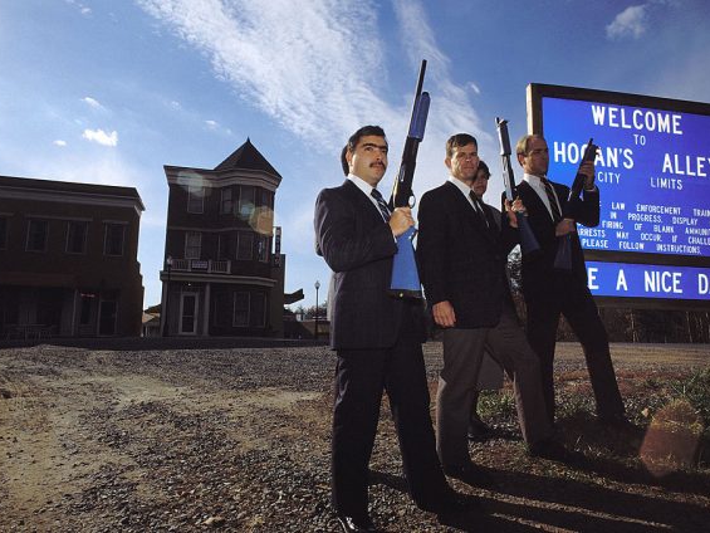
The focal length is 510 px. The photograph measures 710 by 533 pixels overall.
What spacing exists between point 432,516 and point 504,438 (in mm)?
1590

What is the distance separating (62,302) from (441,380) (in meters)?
28.3

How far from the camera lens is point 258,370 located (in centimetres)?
932

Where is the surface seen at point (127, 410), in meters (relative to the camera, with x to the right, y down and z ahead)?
(-2.42, 1.53, 5.51)

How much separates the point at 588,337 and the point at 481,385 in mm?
1070

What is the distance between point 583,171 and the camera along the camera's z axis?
160 inches

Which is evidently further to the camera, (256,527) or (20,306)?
(20,306)

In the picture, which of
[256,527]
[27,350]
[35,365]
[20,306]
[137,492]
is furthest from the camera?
[20,306]

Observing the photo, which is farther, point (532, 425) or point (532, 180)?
point (532, 180)

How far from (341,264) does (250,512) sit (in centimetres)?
135

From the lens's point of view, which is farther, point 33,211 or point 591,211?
point 33,211

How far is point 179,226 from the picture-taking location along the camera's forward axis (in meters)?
29.1

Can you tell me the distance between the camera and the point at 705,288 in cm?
557

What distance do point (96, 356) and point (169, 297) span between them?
1616 centimetres

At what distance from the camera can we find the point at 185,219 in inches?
1149

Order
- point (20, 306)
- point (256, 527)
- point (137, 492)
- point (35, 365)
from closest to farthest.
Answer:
1. point (256, 527)
2. point (137, 492)
3. point (35, 365)
4. point (20, 306)

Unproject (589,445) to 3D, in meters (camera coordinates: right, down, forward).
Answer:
(1.62, 1.23, 3.51)

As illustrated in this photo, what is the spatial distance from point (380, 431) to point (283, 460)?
1068 mm

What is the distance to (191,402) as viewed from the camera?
19.5ft

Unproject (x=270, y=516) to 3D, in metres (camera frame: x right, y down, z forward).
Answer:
(-0.42, 1.24, 2.57)

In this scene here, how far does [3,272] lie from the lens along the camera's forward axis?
2601 centimetres

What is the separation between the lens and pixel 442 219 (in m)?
3.14

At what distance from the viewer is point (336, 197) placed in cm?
265
